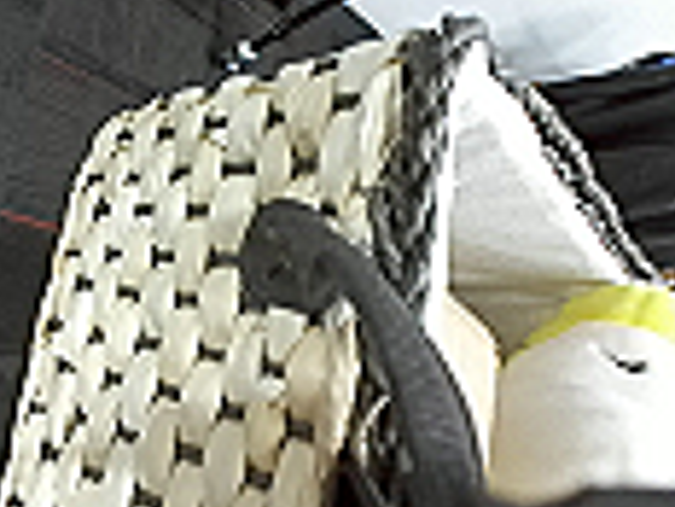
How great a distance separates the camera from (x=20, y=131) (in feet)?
2.853

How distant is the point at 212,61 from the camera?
50.36 inches

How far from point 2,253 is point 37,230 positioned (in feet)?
0.244

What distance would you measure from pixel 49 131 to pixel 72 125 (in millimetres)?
49

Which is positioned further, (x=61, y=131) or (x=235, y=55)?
(x=235, y=55)

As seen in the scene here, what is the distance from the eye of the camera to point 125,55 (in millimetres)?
1073

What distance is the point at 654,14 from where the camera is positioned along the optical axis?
66.13 inches

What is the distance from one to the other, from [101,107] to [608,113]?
4.291 ft

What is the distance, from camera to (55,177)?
0.909 meters

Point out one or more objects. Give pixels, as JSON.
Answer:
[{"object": "basket", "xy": [183, 340]}]

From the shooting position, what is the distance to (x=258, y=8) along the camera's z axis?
4.626 ft

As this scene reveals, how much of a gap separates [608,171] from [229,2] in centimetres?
107.8

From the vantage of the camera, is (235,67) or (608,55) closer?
(235,67)

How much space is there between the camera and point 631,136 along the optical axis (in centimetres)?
148.8

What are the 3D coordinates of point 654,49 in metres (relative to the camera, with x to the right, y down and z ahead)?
(1.020, -0.660, 1.810)

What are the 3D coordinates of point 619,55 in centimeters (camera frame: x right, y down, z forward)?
(92.8, -65.6, 184.1)

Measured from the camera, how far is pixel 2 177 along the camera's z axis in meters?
0.832
